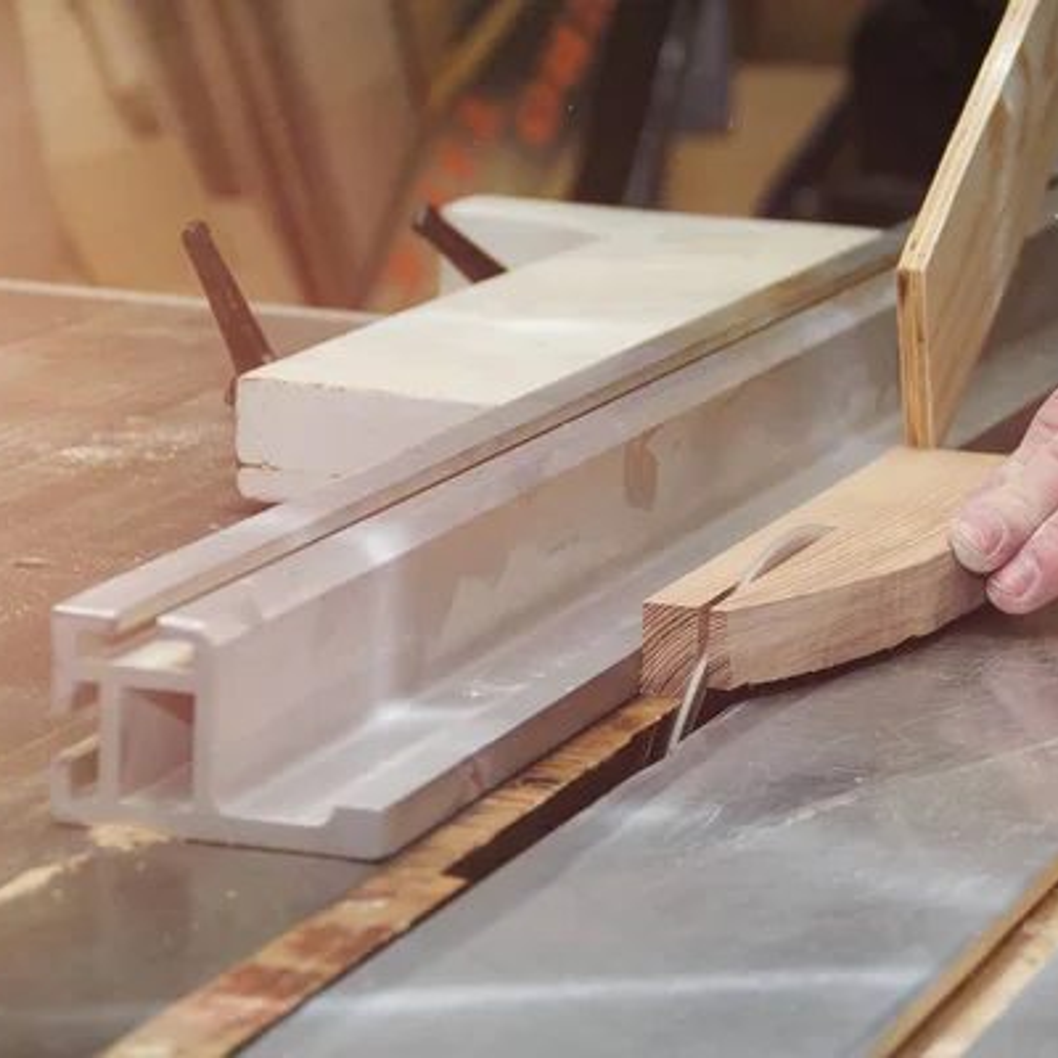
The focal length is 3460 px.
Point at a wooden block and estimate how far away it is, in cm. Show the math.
Location: (826, 580)
Edges: (641, 678), (1001, 461)
Apparent size = sqrt((1001 - 641)^2 + (678 - 461)^2) = 420 px
Real size: about 12.5 cm
Depth = focal length * real size / apparent size = 3460 * 12.5 / 420 = 103.0 cm
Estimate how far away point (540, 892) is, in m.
0.88
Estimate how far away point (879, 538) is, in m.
1.06
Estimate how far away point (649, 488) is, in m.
1.10
